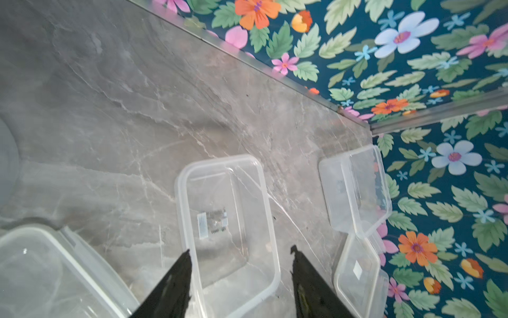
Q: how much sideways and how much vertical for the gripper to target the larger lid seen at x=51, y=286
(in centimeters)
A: left by 19.4, down by 9.7
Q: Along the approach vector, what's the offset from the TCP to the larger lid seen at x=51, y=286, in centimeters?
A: 4.2
